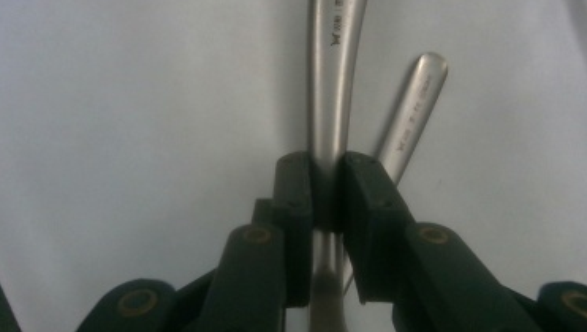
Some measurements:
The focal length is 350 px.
The camera's distance to the steel utensil handle located at x=333, y=86 comes out to 4 in.
The z-distance from the camera to point x=252, y=41 is 5 in.
Of the two, point x=195, y=242 and point x=372, y=228, the one nearest the camera is point x=372, y=228.
Point x=177, y=83 sits 5 in from the camera.
The vector from point x=195, y=242 to the steel utensil handle located at x=333, y=86 has a length of 3 in.
The camera's distance to point x=573, y=279 comes out to 5 in.
